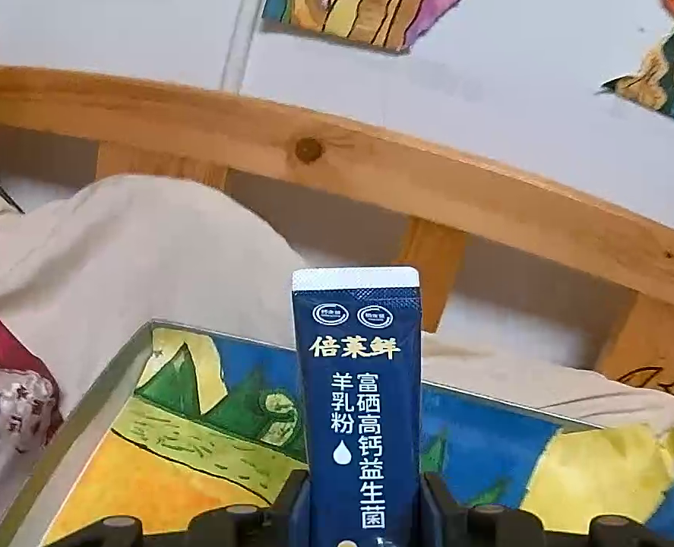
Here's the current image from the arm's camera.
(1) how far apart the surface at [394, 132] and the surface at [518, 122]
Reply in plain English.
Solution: The 3D distance between the surface at [394, 132] and the surface at [518, 122] comes to 0.114 m.
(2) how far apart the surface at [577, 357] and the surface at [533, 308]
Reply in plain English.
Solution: The 3D distance between the surface at [577, 357] and the surface at [533, 308] comes to 0.061 m.
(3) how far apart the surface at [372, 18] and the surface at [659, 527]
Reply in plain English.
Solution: The 3D distance between the surface at [372, 18] and the surface at [659, 527] comes to 0.424 m.
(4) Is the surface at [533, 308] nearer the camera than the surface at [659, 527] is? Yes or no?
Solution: No.
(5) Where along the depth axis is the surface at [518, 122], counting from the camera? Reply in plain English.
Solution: From where the picture was taken, the surface at [518, 122] is about 0.435 m away.
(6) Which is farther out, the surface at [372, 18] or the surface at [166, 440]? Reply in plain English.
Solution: Comparing the surface at [166, 440] and the surface at [372, 18], the more distant object is the surface at [372, 18].
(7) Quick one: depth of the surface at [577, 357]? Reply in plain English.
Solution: The range from the camera to the surface at [577, 357] is 0.444 m.
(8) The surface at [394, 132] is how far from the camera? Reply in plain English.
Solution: In camera coordinates, the surface at [394, 132] has a depth of 0.399 m.
